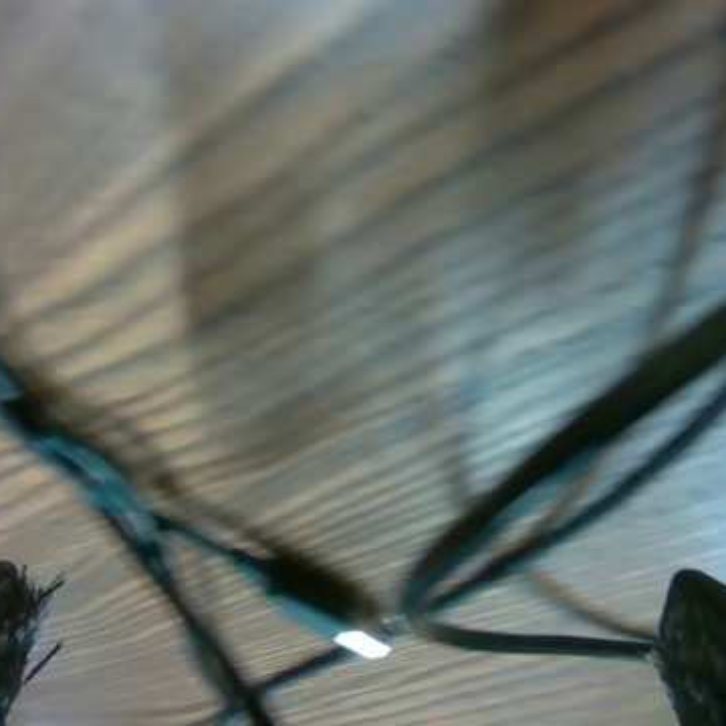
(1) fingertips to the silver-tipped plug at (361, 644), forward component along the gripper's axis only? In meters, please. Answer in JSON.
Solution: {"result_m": 0.074}
